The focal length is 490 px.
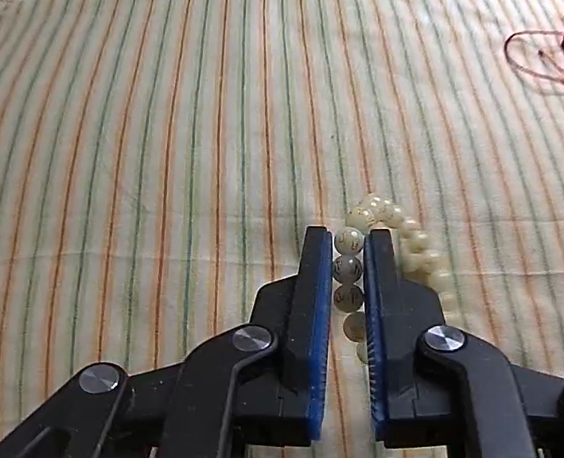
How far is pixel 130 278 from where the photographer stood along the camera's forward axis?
0.158 meters

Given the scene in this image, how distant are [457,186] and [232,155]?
0.085 meters

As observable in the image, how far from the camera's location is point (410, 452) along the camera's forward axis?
0.140 m

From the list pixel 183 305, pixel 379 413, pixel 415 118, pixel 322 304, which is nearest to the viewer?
pixel 379 413

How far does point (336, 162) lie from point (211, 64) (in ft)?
0.226

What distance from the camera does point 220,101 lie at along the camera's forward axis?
188 millimetres

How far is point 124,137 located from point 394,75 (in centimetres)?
11.7

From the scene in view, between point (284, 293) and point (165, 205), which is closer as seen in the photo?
point (284, 293)

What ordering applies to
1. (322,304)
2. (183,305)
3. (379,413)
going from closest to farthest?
(379,413), (322,304), (183,305)

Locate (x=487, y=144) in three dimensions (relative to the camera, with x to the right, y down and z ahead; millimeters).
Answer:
(84, -33, 186)

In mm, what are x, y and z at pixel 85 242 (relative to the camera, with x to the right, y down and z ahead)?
(-68, 7, 162)

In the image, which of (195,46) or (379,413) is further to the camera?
(195,46)

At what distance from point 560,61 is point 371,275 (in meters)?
0.185

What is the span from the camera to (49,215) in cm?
16.4

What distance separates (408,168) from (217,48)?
0.096m

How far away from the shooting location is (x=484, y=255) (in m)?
0.167

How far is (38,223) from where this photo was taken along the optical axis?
163 millimetres

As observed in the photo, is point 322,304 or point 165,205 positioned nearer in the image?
point 322,304

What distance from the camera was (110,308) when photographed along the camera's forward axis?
0.503 ft

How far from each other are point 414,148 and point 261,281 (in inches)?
3.12

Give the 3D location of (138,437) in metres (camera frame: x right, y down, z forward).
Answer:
(-0.024, 0.035, 0.073)

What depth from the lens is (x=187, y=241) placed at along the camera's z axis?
0.164 meters

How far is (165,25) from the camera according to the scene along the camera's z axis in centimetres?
20.6
